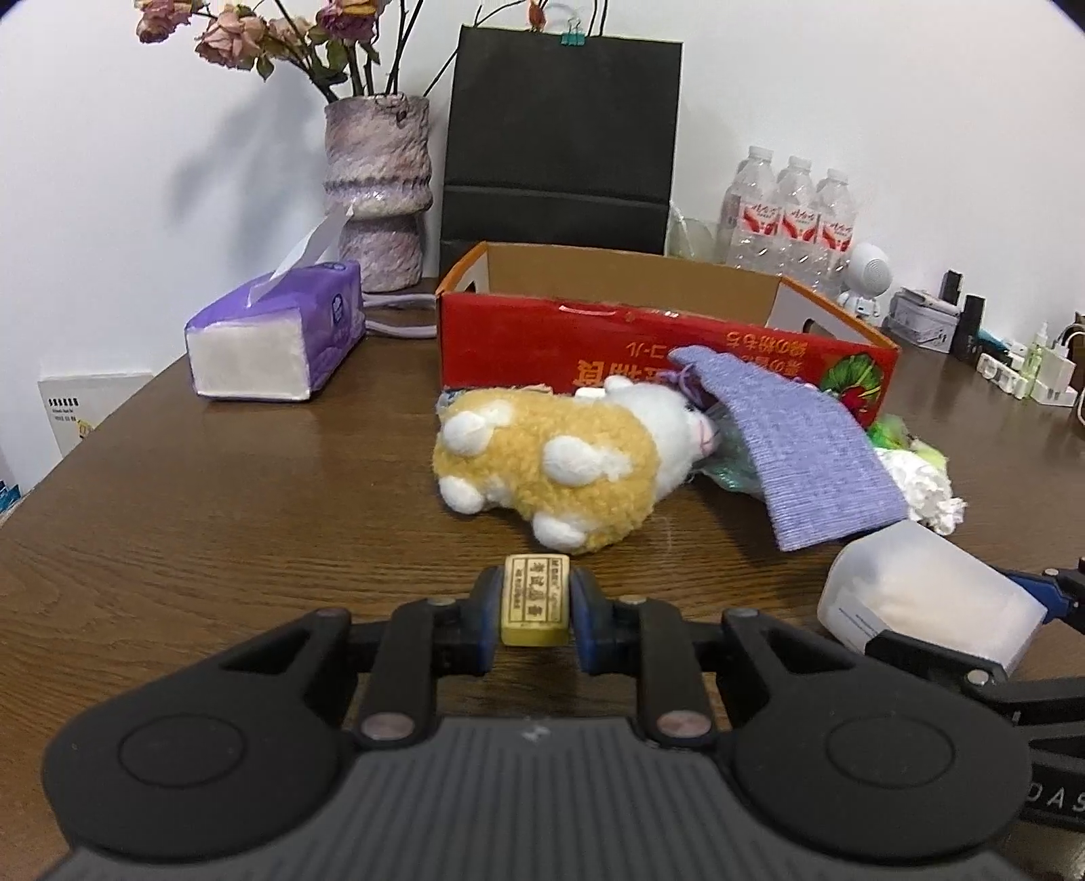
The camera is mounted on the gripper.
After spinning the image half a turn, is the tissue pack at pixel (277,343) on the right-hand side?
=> yes
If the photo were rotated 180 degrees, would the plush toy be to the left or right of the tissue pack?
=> left
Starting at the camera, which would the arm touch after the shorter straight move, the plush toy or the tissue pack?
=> the plush toy
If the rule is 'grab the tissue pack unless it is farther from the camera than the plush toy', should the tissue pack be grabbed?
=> no
